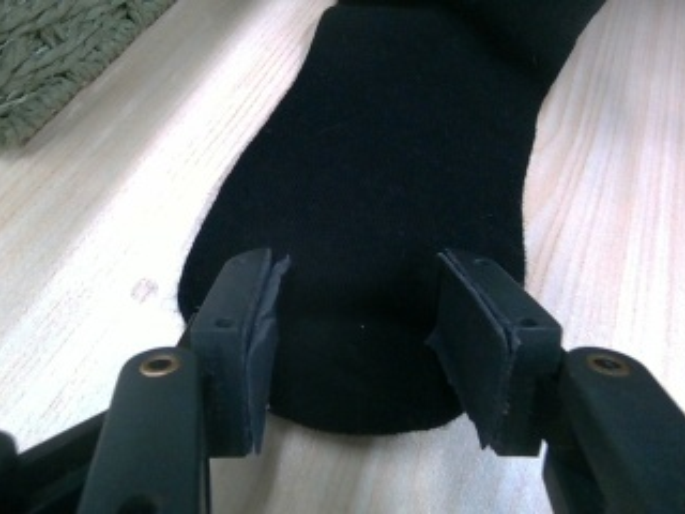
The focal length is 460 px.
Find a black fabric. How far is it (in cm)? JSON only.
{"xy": [377, 176], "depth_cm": 13.0}
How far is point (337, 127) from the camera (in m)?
0.139
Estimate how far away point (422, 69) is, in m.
0.155
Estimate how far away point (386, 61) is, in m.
0.153
